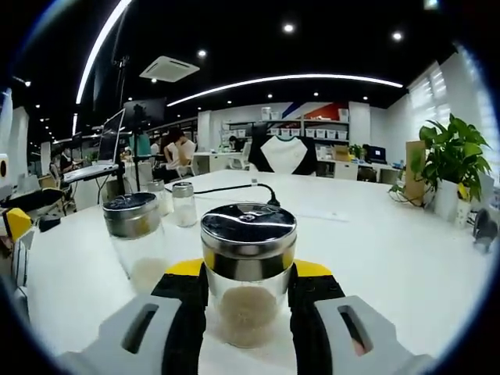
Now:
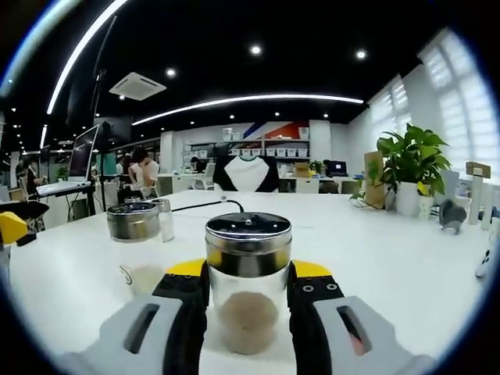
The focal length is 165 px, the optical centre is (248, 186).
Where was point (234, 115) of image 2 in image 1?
[272, 94]
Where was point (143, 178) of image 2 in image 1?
[179, 157]
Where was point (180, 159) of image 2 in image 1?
[219, 138]
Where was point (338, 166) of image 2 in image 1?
[378, 152]
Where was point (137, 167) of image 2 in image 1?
[173, 147]
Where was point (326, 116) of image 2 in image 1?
[365, 98]
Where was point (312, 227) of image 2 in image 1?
[347, 221]
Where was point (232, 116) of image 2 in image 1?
[270, 95]
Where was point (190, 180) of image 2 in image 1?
[227, 158]
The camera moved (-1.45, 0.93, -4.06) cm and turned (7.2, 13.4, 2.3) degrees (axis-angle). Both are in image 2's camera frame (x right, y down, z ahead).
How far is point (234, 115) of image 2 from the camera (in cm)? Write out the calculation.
Match in image 1: (272, 94)
Lens distortion: too large to triangulate
Depth ≈ 508.2 cm
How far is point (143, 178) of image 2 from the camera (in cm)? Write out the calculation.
Match in image 1: (179, 157)
Lens distortion: too large to triangulate
Depth ≈ 193.0 cm
